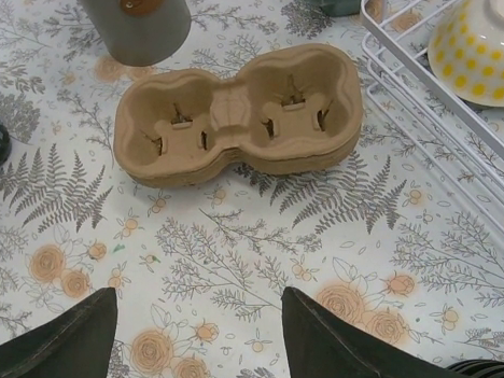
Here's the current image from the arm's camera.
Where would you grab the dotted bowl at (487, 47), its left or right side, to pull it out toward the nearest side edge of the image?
Right.
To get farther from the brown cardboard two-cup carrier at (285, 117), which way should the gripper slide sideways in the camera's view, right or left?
Left.
